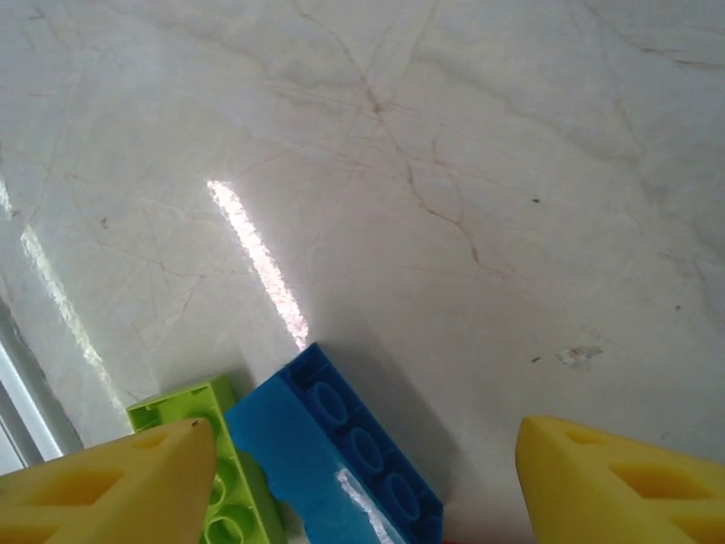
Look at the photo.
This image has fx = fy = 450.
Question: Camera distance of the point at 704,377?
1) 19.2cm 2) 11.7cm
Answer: 2)

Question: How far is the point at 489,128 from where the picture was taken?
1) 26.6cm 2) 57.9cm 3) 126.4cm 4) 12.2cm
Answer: 4)

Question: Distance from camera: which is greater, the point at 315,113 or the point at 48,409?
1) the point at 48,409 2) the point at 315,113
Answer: 1)

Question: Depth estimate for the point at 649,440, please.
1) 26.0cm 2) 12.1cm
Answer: 2)

